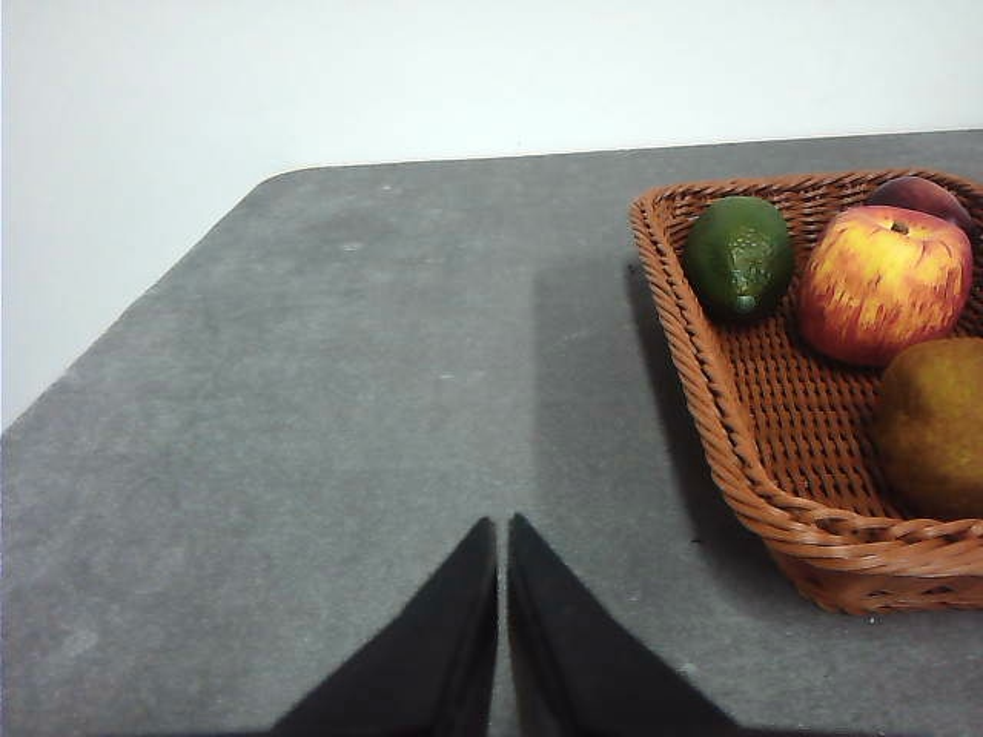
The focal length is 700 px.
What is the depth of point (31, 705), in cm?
22.8
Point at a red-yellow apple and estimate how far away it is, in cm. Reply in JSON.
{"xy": [885, 284], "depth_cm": 29.9}
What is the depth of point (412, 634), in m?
0.08
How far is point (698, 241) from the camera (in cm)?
37.3
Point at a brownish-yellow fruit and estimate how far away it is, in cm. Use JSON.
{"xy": [930, 407], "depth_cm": 23.9}
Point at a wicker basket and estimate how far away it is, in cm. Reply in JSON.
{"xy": [779, 413], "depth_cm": 31.3}
